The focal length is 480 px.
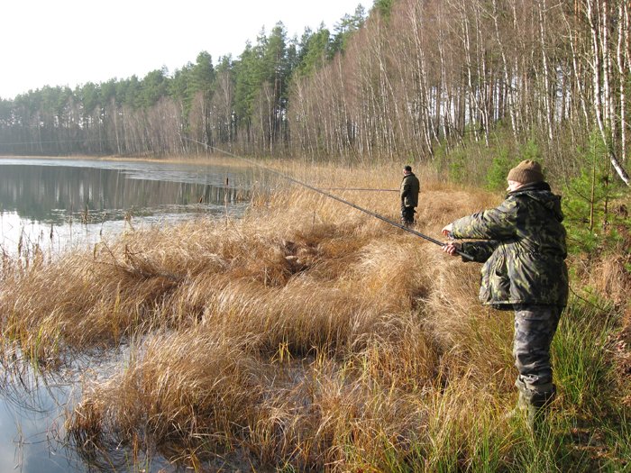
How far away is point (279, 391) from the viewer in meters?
3.57

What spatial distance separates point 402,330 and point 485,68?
1472 cm

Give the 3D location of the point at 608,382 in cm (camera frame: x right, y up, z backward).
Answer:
(199, -99, -325)

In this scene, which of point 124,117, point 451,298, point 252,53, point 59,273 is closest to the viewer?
point 451,298

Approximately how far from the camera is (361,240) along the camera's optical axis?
865cm

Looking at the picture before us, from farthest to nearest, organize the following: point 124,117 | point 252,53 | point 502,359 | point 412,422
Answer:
1. point 124,117
2. point 252,53
3. point 502,359
4. point 412,422

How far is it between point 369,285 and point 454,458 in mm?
3263

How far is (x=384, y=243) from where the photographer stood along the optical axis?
7.55m

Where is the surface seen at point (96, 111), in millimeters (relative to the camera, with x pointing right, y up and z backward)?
(-34241, 19627, -75188)

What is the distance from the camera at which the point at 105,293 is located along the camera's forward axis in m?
5.52

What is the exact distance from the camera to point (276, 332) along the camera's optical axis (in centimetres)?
474

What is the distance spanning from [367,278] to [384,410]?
298 cm

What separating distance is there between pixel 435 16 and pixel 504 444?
20.5 metres

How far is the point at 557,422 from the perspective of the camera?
291 centimetres

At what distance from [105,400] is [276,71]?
162 feet

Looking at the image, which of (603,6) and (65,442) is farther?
(603,6)

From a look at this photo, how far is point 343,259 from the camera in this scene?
7406 mm

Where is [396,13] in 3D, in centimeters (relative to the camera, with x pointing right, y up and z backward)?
(393, 1084, -2336)

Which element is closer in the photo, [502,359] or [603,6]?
[502,359]

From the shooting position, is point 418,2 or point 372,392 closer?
point 372,392

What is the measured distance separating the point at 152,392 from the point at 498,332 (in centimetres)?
263

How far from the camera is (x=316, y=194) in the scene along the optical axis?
12.1m

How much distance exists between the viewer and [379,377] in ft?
12.6
